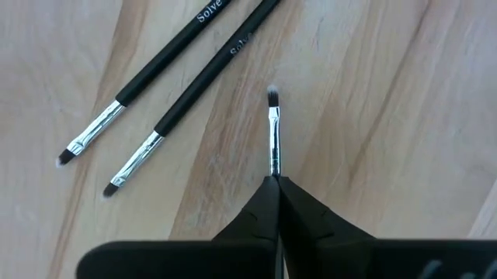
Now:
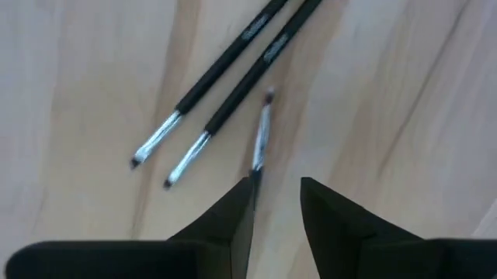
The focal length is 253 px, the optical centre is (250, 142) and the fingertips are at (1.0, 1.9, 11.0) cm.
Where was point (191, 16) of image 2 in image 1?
out of view
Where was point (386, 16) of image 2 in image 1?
[350, 12]
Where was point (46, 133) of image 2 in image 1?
out of view
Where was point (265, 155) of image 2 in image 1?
[221, 158]
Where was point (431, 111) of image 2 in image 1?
[403, 118]
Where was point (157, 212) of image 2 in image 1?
[94, 224]
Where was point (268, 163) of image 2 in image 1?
[225, 168]
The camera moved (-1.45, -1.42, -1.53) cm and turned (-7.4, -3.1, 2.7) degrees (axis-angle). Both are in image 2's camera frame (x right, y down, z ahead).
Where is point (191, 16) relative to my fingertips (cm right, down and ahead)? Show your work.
In image 1: out of view, so can't triangulate
Depth ≈ 10.7 cm
Right of the camera = (x - centre x) * depth / focal length = (191 - 250) * 10.7 / 253 = -2.5 cm
Down from the camera = (y - centre y) * depth / focal length = (16 - 142) * 10.7 / 253 = -5.3 cm
From the fingertips = (right, down, depth) - fingertips = (-2.5, -5.3, 10.7) - (1.0, 1.9, 11.0) = (-3.5, -7.2, -0.3) cm
Between the fingers? no
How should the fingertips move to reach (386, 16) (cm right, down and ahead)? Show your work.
In image 1: (350, 12)
Lens distortion: small
Corrected for the turn = (350, 12) rotated by (7.4, 3.1, -2.7) degrees = (368, -42)
Disparity in y = -42 - 16 = -58 px
Pixels from centre = -42 - 142 = -184 px
Depth = (focal length * move down - pixels from centre * move ahead) / disparity = (253 * (-1.42) - (-184) * (-1.53)) / (-58) = (-359.26 - 281.52) / (-58) = -640.78 / (-58) = 11.0 cm
Right of the camera = (x - centre x) * depth / focal length = (386 - 250) * 11.0 / 253 = 5.9 cm
Down from the camera = (y - centre y) * depth / focal length = (16 - 142) * 11.0 / 253 = -5.5 cm
From the fingertips = (right, down, depth) - fingertips = (5.9, -5.5, 11.0) - (1.0, 1.9, 11.0) = (4.9, -7.4, 0.0) cm
Between the fingers? no
